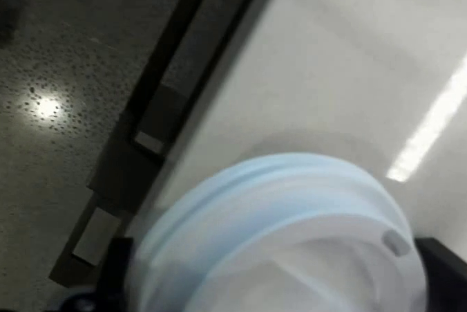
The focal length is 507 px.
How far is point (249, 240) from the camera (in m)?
0.124
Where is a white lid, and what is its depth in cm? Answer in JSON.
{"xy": [278, 272], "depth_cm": 14.4}
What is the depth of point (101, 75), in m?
1.040
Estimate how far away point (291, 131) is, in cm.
15.2
